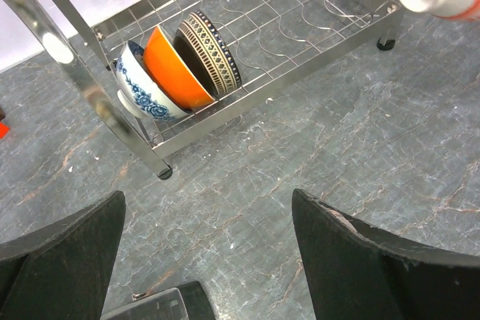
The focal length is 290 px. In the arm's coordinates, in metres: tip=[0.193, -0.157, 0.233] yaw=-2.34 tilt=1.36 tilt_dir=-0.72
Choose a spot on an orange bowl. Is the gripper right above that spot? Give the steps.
Orange bowl: at (170, 73)
Going straight down, the gripper lands at: (249, 259)
Offset right in the picture ≈ -0.066 m
Offset up in the picture ≈ 0.188 m
Picture right, in the arm's axes = (cos(yaw), sin(yaw)) = (cos(-2.34), sin(-2.34)) = (-0.696, -0.718)
Picture up, in the arm's axes = (-sin(yaw), cos(yaw)) = (0.718, -0.696)
Move = offset right × picture right + offset up × picture up = -0.066 × (-0.696, -0.718) + 0.188 × (0.718, -0.696) = (0.181, -0.083) m
Target = tip + move = (0.193, -0.157) + (0.181, -0.083) = (0.374, -0.240) m
Length of the move = √(0.181² + (-0.083)²) = 0.199 m
Lined up (within 0.02 m)? 0.199 ≥ 0.02, so no
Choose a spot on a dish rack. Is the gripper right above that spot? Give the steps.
Dish rack: at (286, 36)
Going straight down, the gripper lands at: (249, 259)
Offset right in the picture ≈ 0.084 m
Offset up in the picture ≈ 0.350 m
Picture right, in the arm's axes = (cos(yaw), sin(yaw)) = (cos(-2.34), sin(-2.34)) = (-0.696, -0.718)
Picture up, in the arm's axes = (-sin(yaw), cos(yaw)) = (0.718, -0.696)
Move = offset right × picture right + offset up × picture up = 0.084 × (-0.696, -0.718) + 0.350 × (0.718, -0.696) = (0.193, -0.304) m
Target = tip + move = (0.193, -0.157) + (0.193, -0.304) = (0.386, -0.461) m
Length of the move = √(0.193² + (-0.304)²) = 0.360 m
Lined up (within 0.02 m)? 0.360 ≥ 0.02, so no
